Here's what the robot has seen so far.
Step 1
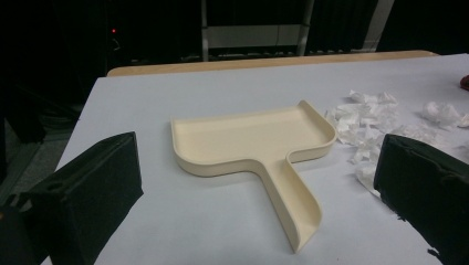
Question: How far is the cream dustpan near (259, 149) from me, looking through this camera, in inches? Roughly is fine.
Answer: The range from the camera to the cream dustpan near (259, 149) is 10 in.

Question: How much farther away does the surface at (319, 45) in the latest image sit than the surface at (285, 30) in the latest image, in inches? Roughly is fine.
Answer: The extra depth of the surface at (319, 45) in the latest image over the surface at (285, 30) in the latest image is 21 in.

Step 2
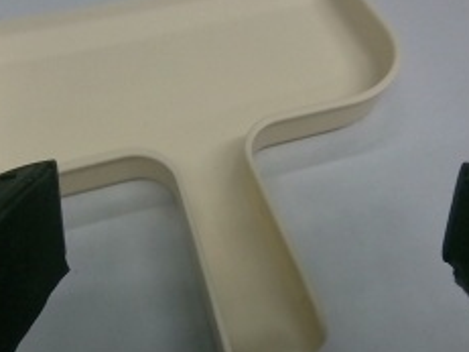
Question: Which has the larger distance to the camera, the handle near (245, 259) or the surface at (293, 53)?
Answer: When the handle near (245, 259) and the surface at (293, 53) are compared by camera distance, the farther is the surface at (293, 53).

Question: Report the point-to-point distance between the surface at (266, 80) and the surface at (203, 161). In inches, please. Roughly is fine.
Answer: Taking depth into account, the surface at (266, 80) and the surface at (203, 161) are 2 in apart.

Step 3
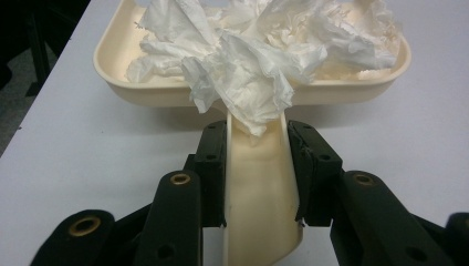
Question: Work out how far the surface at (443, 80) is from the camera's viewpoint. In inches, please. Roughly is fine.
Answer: The distance from the camera to the surface at (443, 80) is 8 in.

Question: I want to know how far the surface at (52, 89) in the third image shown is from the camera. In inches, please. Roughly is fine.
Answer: The surface at (52, 89) in the third image shown lies at roughly 9 in from the camera.

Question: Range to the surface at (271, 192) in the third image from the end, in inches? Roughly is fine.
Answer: Seen from the camera, the surface at (271, 192) in the third image from the end lies at a depth of 8 in.

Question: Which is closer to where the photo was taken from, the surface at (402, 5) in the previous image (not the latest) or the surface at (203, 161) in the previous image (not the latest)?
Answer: Of the surface at (203, 161) in the previous image (not the latest) and the surface at (402, 5) in the previous image (not the latest), the one nearer the lens is the surface at (203, 161) in the previous image (not the latest).

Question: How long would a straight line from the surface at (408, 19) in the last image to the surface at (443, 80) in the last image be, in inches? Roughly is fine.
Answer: Between the surface at (408, 19) in the last image and the surface at (443, 80) in the last image, the distance is 4 in.

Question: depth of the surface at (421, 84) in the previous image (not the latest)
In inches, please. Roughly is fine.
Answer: Along the camera's viewing axis, the surface at (421, 84) in the previous image (not the latest) is 7 in out.

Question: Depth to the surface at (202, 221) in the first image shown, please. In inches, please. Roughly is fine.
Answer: Seen from the camera, the surface at (202, 221) in the first image shown lies at a depth of 7 in.

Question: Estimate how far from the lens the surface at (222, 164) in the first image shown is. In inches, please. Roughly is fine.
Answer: The picture puts the surface at (222, 164) in the first image shown at a depth of 9 in.

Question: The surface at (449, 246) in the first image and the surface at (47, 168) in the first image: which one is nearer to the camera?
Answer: Between the surface at (449, 246) in the first image and the surface at (47, 168) in the first image, the lens is nearest to the surface at (449, 246) in the first image.

